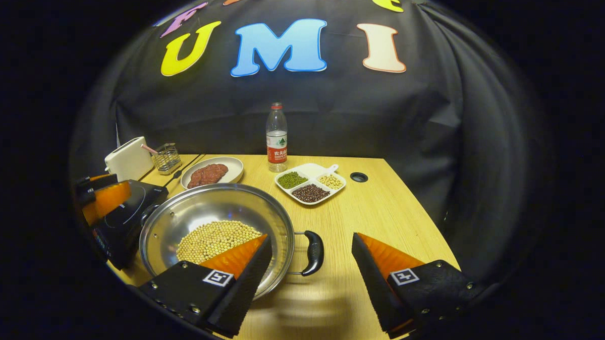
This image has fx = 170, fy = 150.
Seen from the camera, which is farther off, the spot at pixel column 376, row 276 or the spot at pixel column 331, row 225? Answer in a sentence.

I think the spot at pixel column 331, row 225.

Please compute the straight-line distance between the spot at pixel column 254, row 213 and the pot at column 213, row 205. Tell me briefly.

Estimated: 3.8 inches.

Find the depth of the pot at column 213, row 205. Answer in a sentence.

It's roughly 11.4 inches from the lens.

